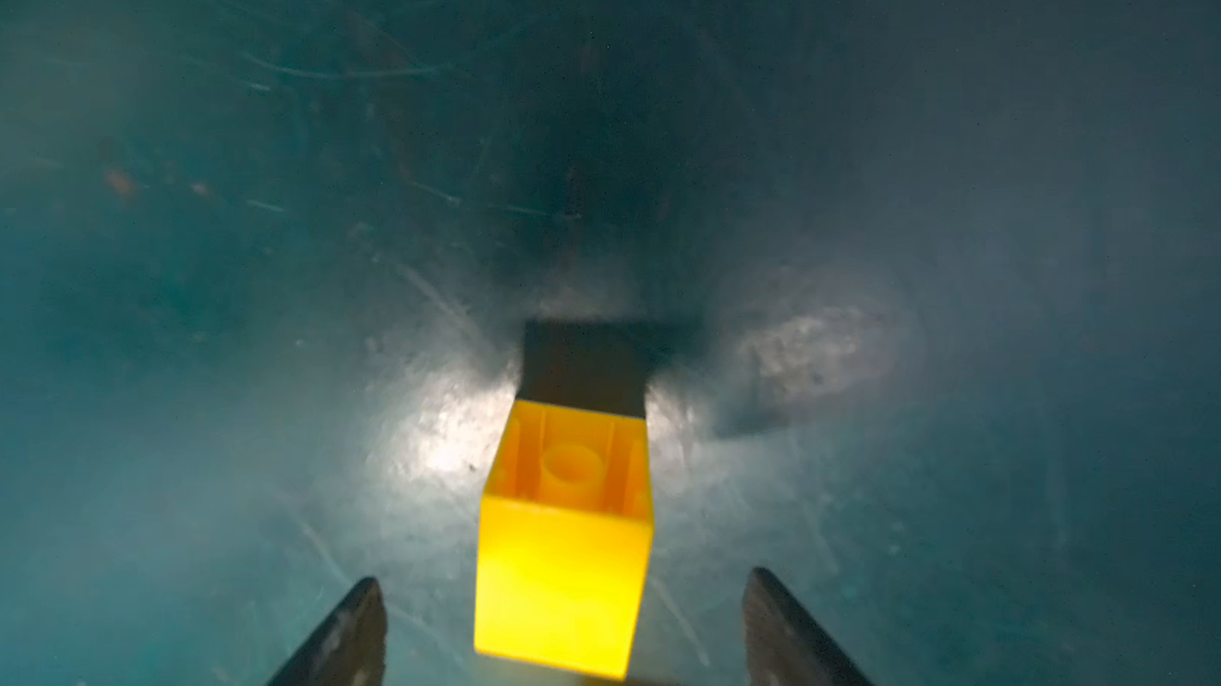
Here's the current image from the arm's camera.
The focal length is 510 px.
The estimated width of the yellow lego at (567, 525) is 3.2 cm.
